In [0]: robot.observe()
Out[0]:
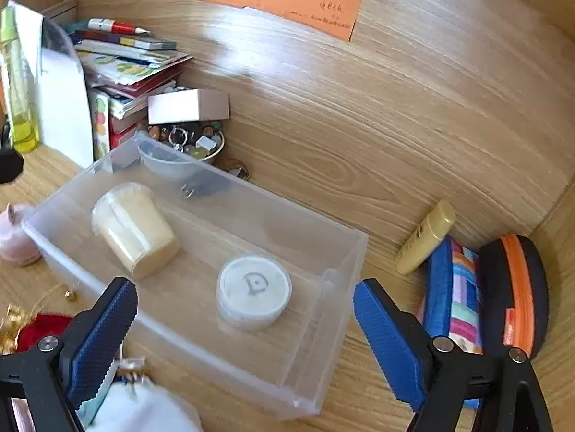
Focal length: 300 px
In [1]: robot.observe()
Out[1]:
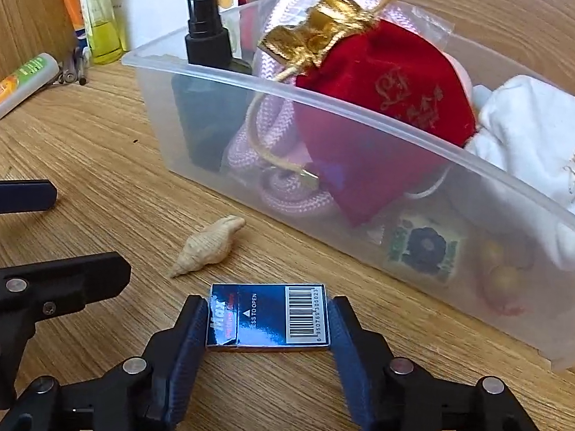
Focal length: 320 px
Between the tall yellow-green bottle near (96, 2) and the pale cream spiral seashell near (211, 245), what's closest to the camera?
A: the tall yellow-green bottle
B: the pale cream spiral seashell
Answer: B
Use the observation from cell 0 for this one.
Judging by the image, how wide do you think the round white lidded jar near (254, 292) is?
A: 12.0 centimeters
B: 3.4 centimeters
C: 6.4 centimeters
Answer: C
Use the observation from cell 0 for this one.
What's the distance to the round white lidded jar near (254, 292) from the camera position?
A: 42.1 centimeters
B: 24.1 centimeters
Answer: B
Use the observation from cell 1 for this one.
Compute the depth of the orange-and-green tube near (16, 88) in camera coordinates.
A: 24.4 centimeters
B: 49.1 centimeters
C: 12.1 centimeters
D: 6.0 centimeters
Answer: A
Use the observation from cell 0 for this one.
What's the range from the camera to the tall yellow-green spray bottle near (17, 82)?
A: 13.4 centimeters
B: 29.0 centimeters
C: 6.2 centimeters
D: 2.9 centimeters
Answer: B
